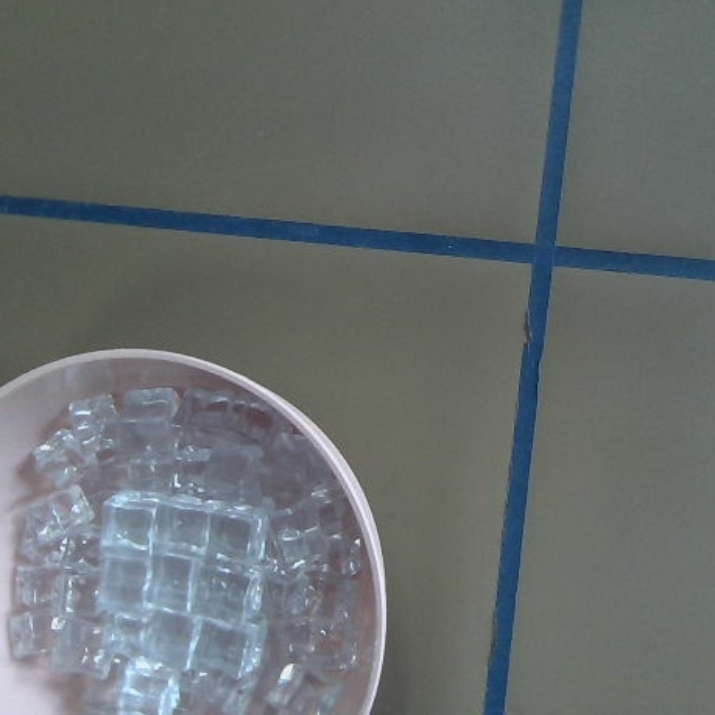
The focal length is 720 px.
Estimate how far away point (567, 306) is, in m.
0.362
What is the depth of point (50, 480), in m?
0.331
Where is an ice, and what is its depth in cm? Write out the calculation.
Location: (30, 628)
Edge pixels: (31, 611), (31, 655)
Span in the image = 655 - 611 = 44 px
Real span ~ 2.0 cm
Distance from the camera = focal length * real span / span in the image = 720 * 2.0 / 44 = 32.7 cm
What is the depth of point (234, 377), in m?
0.277
